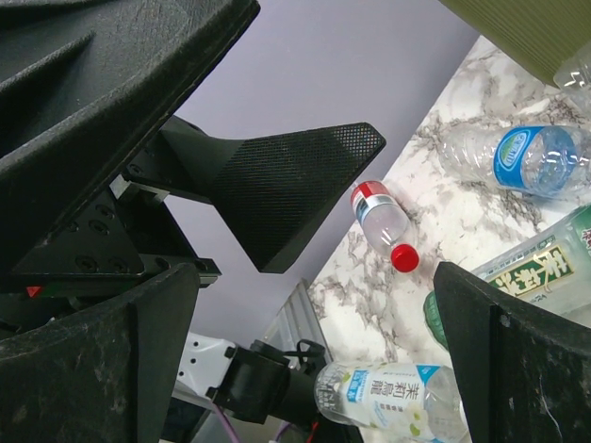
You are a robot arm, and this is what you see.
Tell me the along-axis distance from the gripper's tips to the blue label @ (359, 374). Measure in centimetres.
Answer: Approximately 5.8cm.
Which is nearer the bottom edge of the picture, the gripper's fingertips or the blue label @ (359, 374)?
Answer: The blue label @ (359, 374).
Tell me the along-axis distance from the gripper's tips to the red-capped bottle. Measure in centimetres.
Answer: Approximately 27.2cm.
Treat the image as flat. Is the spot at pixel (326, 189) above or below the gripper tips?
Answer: Above.
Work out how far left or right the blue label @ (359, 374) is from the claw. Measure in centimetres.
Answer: Right: 3.6cm.
